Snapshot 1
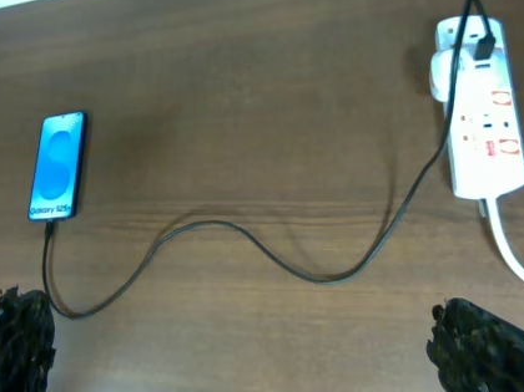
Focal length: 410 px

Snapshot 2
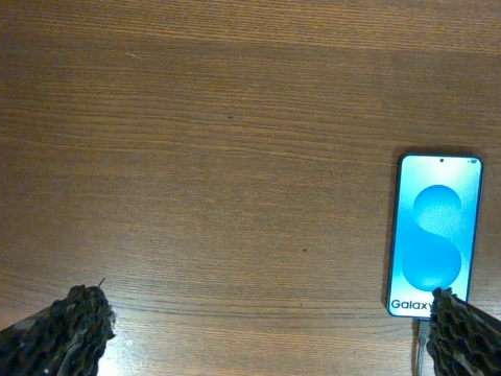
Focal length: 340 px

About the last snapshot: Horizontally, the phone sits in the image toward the right.
